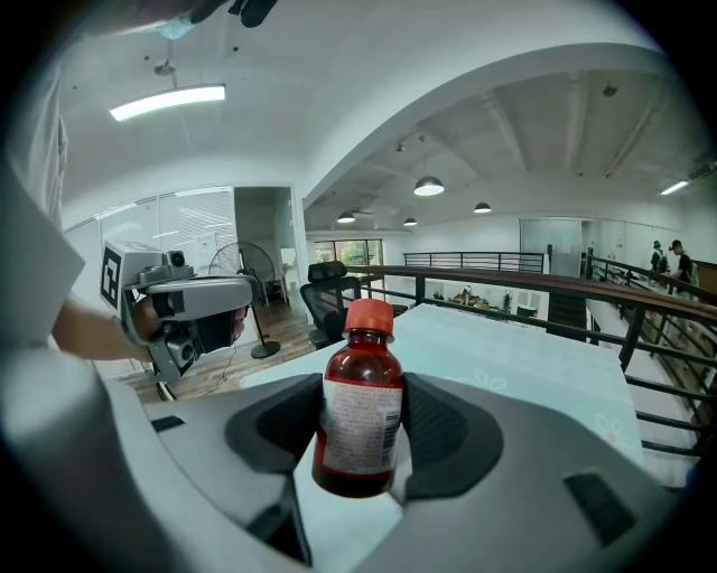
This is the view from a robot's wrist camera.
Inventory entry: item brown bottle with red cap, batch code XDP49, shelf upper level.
Which of the spot at pixel (486, 162) and the white label seen at (363, 428) is the camera farther from? Answer: spot at pixel (486, 162)
Tell me whether the bottle seen at (359, 386) is closer to the camera than the spot at pixel (232, 280). Answer: yes
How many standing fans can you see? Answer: There is one standing fan.
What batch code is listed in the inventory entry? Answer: The batch code listed is XDP49.
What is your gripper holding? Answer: A reddish-brown bottle with a red cap
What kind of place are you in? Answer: I am on an upper level of an indoor, office-like space with railings overlooking a lower floor.
